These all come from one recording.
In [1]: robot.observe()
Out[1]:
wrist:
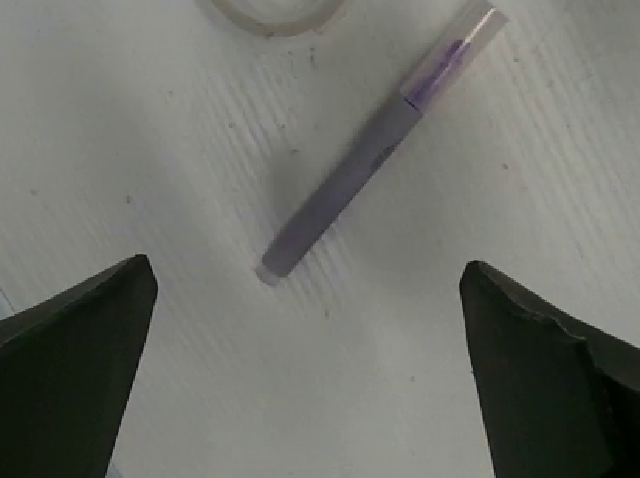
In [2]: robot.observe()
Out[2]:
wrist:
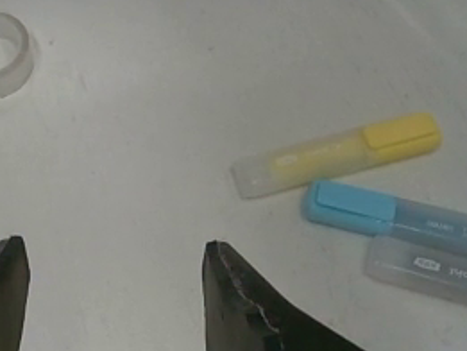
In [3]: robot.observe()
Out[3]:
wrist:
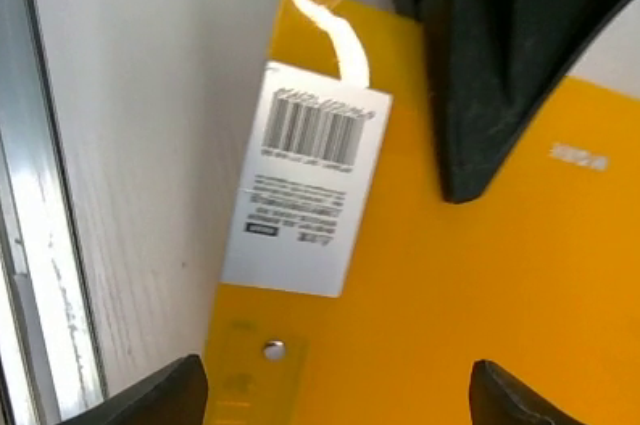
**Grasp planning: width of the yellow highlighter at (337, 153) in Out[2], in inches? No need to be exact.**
1 in

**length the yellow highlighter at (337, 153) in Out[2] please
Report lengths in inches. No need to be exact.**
5 in

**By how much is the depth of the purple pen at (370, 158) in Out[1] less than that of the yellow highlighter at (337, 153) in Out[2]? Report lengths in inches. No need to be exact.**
7 in

